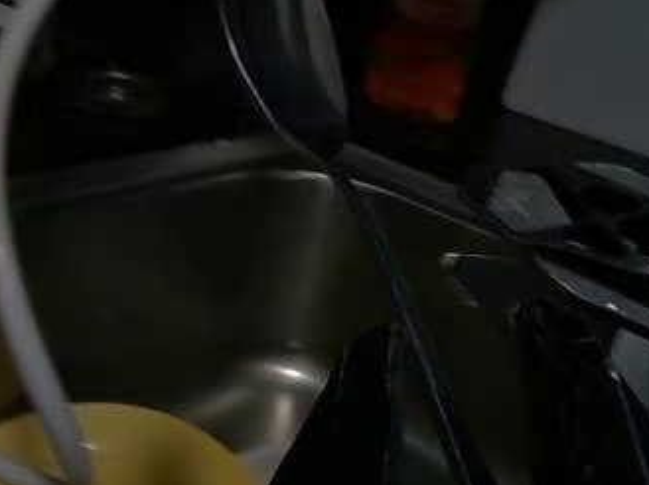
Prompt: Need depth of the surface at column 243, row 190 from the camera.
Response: It's 55.9cm away.

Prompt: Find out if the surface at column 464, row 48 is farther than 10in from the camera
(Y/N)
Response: Y

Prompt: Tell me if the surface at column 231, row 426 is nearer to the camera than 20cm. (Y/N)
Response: N

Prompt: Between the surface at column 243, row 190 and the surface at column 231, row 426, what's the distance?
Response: ~16.4cm

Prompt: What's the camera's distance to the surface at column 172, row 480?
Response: That's 47.5cm.

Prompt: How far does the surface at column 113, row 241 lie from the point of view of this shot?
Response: Roughly 49.2cm.

